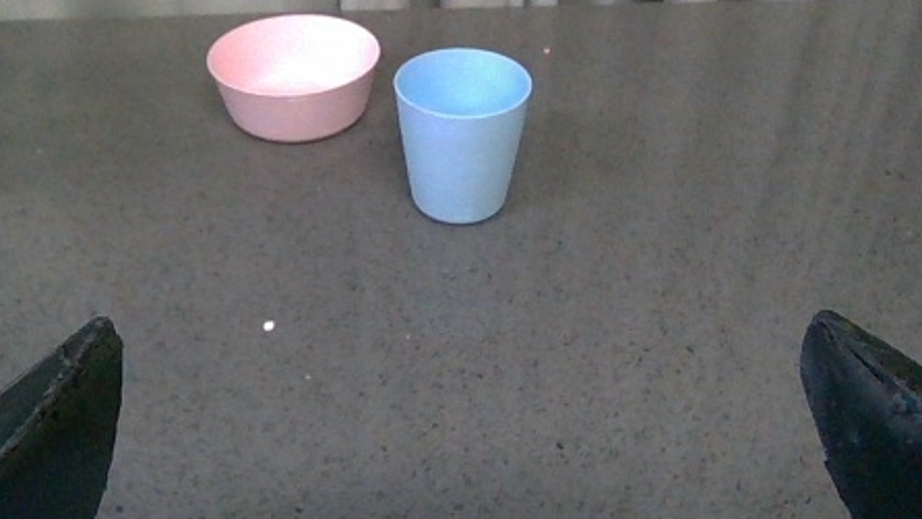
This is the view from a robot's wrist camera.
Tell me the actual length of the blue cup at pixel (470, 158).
10.5 cm.
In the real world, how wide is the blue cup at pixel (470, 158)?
6.6 cm.
